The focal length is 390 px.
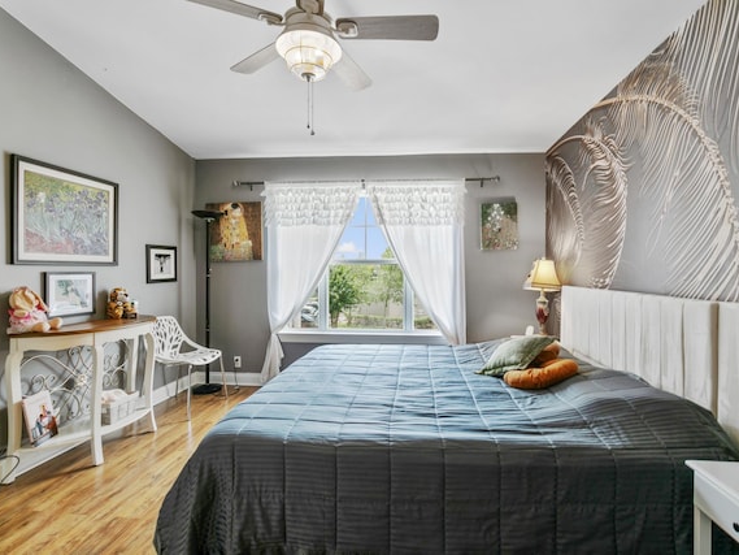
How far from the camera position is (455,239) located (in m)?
3.93

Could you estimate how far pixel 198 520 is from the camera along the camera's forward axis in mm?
1457

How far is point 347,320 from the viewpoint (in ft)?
14.1

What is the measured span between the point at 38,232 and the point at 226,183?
6.26 ft

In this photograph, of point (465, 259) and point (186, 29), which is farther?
point (465, 259)

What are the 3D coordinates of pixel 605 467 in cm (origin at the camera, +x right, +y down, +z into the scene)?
(83, 67, 133)

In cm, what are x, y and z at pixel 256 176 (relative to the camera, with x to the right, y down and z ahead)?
(-121, -110, 426)

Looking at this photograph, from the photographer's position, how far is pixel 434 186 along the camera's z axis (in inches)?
155

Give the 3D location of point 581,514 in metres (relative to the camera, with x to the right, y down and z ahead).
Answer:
(0.74, 0.82, 1.32)

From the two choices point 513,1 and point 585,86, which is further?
point 585,86

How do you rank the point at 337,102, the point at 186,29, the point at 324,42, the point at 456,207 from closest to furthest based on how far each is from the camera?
the point at 324,42 → the point at 186,29 → the point at 337,102 → the point at 456,207

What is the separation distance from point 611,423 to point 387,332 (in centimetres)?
277

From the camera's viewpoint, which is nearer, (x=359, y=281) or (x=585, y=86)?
(x=585, y=86)

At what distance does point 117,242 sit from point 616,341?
3817mm

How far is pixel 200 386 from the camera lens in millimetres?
4199

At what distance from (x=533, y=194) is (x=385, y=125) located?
1668mm

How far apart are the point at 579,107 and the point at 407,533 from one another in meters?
3.09

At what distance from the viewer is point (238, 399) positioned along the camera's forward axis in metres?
3.86

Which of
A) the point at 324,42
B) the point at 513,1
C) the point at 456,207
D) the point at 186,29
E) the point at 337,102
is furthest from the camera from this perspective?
the point at 456,207

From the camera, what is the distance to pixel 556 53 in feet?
7.69

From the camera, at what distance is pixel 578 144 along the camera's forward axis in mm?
3098

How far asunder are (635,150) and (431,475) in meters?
2.22

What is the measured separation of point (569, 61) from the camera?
2.40m
